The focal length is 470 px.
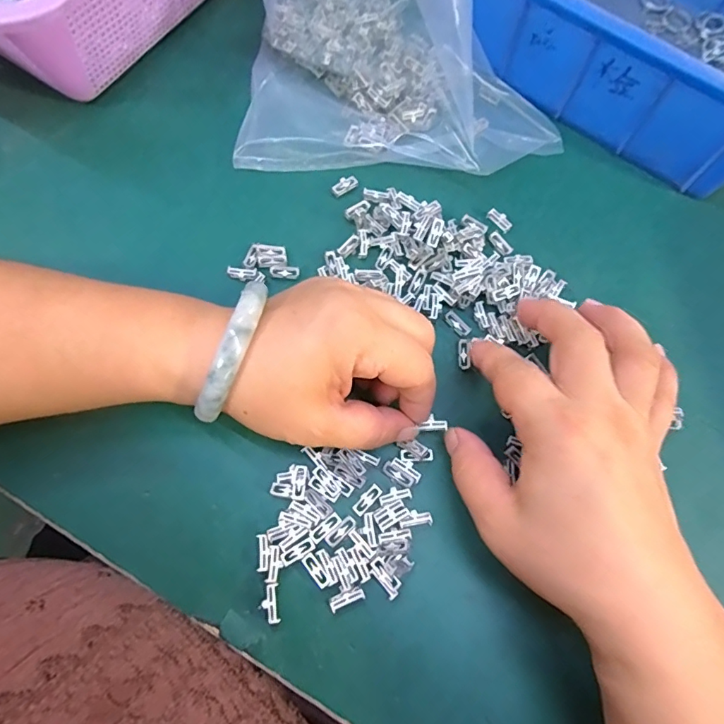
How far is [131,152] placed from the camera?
29.7cm

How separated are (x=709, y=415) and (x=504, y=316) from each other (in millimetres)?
123

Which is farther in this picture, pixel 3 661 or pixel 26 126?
pixel 26 126

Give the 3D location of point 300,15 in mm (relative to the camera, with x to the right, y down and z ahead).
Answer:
(-42, -235, 320)

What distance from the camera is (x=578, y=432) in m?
0.178

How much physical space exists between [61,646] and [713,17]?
543mm

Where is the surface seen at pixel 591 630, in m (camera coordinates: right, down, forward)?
(0.082, 0.096, 0.169)

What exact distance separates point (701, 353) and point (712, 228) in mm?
90

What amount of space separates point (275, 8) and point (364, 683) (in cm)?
39.6

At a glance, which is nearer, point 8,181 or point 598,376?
point 598,376

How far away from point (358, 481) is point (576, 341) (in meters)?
0.121

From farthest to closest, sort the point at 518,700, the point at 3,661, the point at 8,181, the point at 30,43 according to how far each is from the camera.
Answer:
the point at 8,181, the point at 30,43, the point at 518,700, the point at 3,661

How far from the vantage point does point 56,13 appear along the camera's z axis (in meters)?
0.229

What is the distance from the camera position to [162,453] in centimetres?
24.0

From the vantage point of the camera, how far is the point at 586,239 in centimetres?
29.6

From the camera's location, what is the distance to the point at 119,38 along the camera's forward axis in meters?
0.289

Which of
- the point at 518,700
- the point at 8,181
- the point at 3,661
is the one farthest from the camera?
the point at 8,181

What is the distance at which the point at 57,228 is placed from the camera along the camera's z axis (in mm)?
283

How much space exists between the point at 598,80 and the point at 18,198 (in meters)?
0.359

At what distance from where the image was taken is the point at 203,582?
0.224m

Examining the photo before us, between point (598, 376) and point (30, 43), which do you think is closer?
point (598, 376)

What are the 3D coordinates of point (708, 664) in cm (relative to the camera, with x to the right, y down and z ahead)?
(11.6, 10.1, 15.8)

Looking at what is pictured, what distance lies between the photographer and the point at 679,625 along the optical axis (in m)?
0.160
